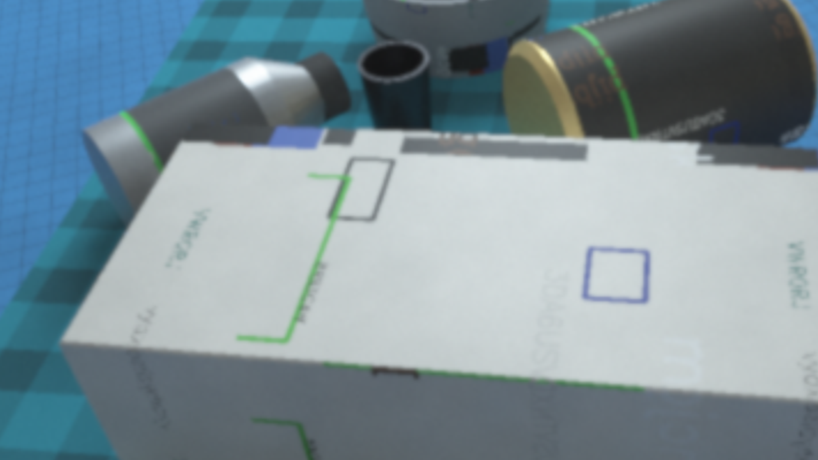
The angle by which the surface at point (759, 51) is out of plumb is 47 deg.
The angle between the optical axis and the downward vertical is 47 deg.
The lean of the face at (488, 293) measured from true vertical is 90 deg.
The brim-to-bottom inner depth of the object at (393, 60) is 32 mm.
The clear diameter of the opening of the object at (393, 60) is 29 mm.
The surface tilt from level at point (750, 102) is 71 deg.
